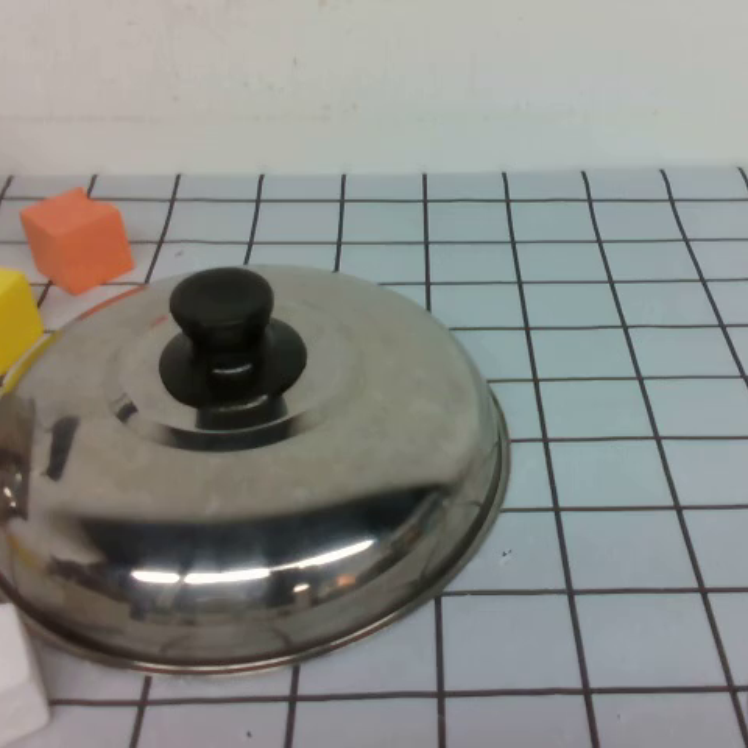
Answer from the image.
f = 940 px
Operator: If the robot grabbed at the view's centre and missed the lid, on which side of the lid did that attempt land, right or left?
Robot: Right
Operator: To get the lid out of the picture by the longest sideways route, do I slide it left or right?
Robot: Right
Operator: A card covers exactly one half of the image, left or right. Which half must it be if the black knob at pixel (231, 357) is showing?
Robot: Right
